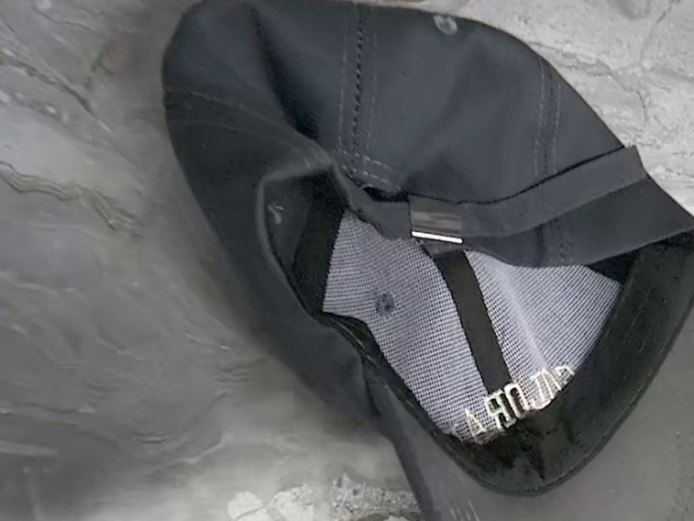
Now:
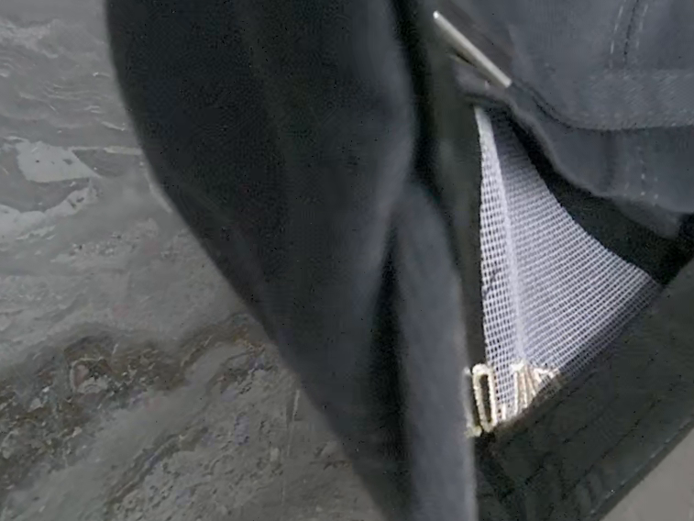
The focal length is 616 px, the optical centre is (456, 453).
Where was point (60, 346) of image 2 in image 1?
out of view
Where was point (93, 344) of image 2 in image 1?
out of view
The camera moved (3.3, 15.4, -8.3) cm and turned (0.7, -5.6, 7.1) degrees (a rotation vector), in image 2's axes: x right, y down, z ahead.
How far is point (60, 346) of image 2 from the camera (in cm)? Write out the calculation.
Match in image 1: out of view, so can't triangulate
Estimated depth: about 26.7 cm
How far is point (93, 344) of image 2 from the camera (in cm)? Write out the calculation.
Match in image 1: out of view, so can't triangulate
Estimated depth: about 27.0 cm
